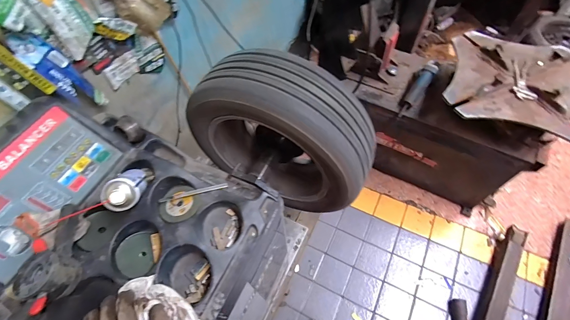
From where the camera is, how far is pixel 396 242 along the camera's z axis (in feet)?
4.91

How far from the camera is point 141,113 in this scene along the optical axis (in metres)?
1.18

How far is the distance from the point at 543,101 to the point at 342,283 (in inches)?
44.38

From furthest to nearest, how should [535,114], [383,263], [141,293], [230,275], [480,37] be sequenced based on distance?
[383,263], [480,37], [535,114], [230,275], [141,293]

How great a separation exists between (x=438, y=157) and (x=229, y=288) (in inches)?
48.14

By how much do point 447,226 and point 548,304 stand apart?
0.51 meters

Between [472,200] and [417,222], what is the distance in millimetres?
311

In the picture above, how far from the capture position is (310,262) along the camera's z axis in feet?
4.77

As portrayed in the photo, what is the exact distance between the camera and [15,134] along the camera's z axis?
0.60m

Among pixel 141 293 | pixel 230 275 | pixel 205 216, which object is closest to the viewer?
pixel 141 293

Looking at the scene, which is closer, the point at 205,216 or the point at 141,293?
the point at 141,293

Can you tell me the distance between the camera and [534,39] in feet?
6.97

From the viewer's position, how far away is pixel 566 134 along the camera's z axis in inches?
39.47

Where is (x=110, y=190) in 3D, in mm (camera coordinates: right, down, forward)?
(-339, 60, 554)

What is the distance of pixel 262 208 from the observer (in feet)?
2.21

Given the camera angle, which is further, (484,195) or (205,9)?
(484,195)

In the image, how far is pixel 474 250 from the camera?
56.71 inches

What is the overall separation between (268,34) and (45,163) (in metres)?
1.86

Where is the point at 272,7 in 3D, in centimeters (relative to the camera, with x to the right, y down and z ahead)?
(-9.0, -110.0, 208.7)

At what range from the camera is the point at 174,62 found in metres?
1.20

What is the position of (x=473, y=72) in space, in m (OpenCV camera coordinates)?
(0.773, -0.358, 1.159)

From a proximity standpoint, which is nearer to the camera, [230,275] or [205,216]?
[230,275]

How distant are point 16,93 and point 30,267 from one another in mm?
461
